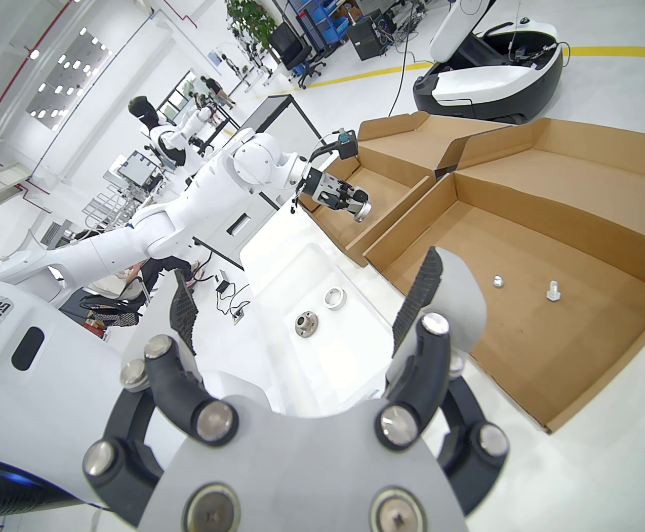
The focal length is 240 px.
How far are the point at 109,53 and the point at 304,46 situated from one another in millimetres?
4035

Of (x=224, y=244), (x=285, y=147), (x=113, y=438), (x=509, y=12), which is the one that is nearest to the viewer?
(x=113, y=438)

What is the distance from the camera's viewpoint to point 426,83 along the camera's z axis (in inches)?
55.98

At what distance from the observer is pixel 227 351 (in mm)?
1887

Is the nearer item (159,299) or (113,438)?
(113,438)

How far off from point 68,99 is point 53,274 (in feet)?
22.796

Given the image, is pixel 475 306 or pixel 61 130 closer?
pixel 475 306

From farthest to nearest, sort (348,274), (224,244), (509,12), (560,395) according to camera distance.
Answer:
(509,12) > (224,244) > (348,274) > (560,395)

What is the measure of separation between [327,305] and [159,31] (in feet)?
22.504

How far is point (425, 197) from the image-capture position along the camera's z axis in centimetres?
43.2

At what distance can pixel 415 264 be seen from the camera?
1.471 ft

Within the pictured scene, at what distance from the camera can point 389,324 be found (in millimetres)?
422

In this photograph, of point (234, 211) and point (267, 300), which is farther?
point (234, 211)

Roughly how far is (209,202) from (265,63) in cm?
510.1

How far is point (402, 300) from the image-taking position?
430 mm

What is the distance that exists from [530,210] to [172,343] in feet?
1.463

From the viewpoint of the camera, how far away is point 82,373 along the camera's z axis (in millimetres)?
318

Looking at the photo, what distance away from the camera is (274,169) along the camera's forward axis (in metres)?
0.460

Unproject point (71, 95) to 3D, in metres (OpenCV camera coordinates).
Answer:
(-5.142, -3.484, 4.203)

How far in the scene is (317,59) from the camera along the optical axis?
4087 millimetres

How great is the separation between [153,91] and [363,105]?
4.866m

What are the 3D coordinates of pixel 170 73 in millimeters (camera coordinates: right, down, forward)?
(-3175, -4005, 4569)

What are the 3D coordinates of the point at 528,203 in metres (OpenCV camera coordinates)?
(0.288, -0.087, 0.335)
